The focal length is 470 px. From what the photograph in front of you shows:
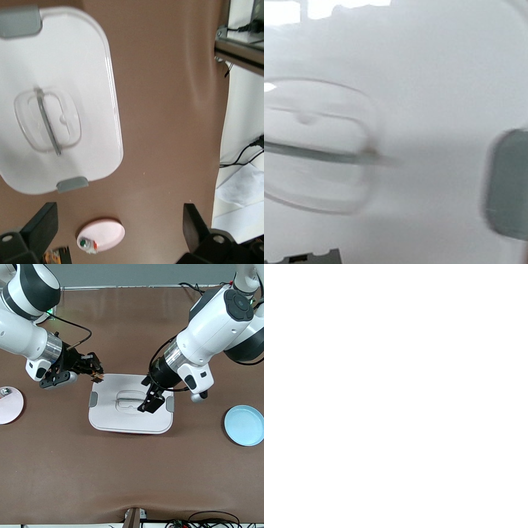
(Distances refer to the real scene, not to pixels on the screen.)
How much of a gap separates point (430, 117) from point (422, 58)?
0.125 ft

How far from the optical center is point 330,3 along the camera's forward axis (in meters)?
0.335

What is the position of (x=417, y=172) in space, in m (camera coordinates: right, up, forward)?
(0.014, -0.028, 0.315)

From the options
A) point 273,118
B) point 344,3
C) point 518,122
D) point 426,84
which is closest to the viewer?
point 518,122

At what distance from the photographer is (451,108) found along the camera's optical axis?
0.999ft

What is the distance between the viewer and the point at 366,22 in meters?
0.325

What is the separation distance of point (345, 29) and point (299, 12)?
41 millimetres

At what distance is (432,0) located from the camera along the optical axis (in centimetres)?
30.6

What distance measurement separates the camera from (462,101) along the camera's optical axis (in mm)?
302

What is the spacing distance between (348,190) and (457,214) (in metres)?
0.081

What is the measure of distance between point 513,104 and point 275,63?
17.8cm

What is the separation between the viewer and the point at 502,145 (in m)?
0.290

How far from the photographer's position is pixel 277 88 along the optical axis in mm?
358

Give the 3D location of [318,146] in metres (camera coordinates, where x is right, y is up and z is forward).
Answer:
(-0.057, -0.011, 0.344)

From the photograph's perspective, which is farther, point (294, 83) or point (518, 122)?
point (294, 83)

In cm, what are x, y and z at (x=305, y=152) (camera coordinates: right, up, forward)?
(-6.7, -1.5, 34.3)

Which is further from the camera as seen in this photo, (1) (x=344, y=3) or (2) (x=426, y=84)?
(1) (x=344, y=3)

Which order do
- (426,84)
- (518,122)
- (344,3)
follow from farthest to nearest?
(344,3)
(426,84)
(518,122)

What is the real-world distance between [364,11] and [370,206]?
0.441ft

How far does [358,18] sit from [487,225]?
6.40 inches

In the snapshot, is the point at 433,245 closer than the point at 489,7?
No

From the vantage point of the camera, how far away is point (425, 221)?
315 mm

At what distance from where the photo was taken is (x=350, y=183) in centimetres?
33.6
